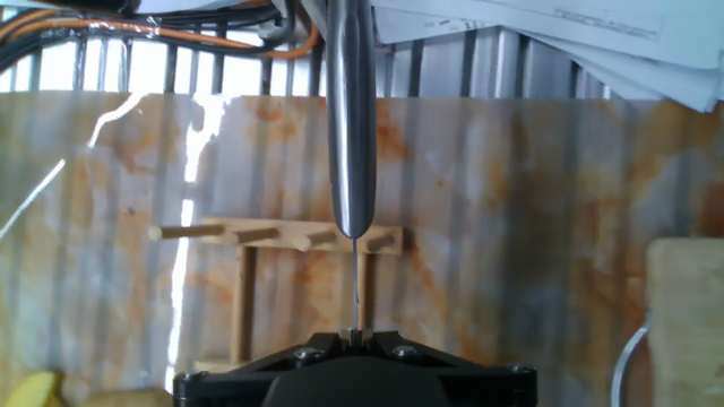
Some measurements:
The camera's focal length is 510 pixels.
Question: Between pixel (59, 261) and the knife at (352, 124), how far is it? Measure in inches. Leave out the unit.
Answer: 14.9

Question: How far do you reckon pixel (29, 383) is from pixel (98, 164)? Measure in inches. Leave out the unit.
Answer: 7.3

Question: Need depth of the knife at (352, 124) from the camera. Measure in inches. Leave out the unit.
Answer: 6.1

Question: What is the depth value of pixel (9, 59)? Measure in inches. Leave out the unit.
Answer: 17.2

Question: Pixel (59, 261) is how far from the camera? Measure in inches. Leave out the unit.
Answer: 16.9

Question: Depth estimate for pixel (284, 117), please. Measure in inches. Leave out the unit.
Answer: 16.2

